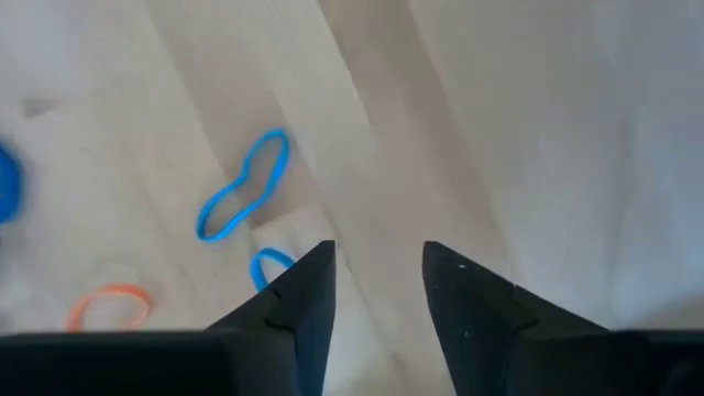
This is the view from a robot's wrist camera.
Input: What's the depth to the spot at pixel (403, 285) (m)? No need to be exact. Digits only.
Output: 0.22
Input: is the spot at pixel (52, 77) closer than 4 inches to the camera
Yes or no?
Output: No.
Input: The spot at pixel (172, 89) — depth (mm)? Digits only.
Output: 209
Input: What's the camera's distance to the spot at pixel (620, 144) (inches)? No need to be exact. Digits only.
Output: 8
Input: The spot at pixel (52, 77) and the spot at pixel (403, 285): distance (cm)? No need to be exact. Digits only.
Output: 24
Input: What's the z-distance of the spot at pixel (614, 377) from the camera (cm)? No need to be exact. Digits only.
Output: 4
